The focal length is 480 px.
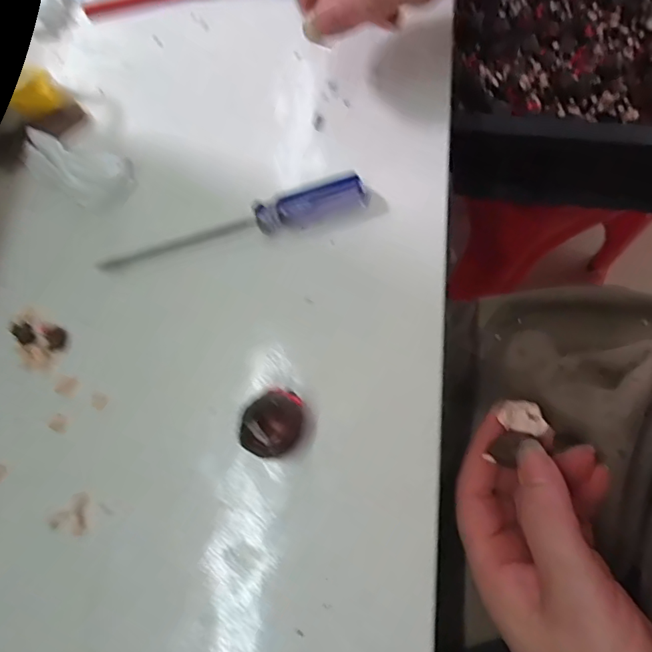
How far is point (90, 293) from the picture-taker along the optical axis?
8.95 inches

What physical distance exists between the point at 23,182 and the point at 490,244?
56.9 centimetres

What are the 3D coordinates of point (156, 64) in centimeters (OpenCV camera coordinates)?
(-9.3, -14.4, 26.5)

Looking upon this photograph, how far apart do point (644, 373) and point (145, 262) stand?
0.299 m

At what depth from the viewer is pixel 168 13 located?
27.1 centimetres

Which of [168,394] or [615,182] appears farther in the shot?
[615,182]

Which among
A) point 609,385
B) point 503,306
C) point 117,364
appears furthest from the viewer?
point 503,306

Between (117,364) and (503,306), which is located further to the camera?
(503,306)

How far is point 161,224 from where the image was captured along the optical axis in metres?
0.233

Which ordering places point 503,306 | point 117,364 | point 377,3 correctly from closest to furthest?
point 377,3
point 117,364
point 503,306

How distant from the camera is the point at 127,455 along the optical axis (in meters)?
0.204

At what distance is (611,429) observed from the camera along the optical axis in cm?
26.7

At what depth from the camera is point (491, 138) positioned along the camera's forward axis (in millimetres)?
461

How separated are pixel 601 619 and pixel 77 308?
0.250 m

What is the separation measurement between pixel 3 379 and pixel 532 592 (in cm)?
24.8

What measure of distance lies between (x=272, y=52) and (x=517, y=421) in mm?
227

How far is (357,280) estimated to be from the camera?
0.221 meters

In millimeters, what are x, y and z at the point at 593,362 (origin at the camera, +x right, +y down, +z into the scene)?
(178, 24, 321)

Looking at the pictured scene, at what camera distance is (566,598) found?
0.183 metres

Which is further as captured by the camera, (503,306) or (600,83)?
(600,83)

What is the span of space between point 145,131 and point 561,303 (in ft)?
0.977

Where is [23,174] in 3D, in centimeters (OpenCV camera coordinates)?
(-15.4, -7.8, 24.7)

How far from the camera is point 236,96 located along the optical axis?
0.256m
